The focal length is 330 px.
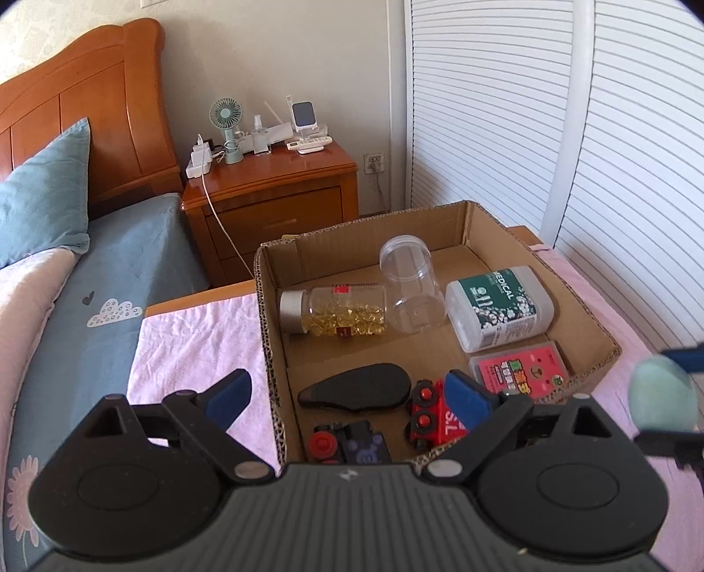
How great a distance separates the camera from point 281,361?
0.876ft

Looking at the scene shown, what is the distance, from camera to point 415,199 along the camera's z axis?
128.4cm

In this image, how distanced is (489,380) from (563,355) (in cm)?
8.5

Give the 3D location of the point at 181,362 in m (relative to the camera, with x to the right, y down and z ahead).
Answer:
(-0.172, 0.070, 0.302)

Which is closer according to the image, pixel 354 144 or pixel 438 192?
pixel 438 192

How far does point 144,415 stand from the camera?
0.078 meters

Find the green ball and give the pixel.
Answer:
(662, 392)

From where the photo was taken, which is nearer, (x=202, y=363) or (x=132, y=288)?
(x=202, y=363)

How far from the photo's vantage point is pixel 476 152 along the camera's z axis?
2.677ft

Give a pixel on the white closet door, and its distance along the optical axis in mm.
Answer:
(506,110), 633 mm

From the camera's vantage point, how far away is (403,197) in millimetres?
1373

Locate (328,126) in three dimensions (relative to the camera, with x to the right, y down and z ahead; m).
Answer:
(-0.074, -0.627, 1.103)

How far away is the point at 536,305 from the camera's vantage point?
245 millimetres

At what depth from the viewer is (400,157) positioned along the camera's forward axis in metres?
1.244

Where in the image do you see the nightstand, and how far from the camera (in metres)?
(282, 172), 0.801 metres

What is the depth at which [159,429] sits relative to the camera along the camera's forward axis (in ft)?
0.263

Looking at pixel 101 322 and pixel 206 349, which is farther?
pixel 101 322

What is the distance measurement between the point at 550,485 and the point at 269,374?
186 mm

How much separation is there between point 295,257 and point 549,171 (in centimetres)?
59.2

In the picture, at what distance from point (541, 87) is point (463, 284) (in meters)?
0.570
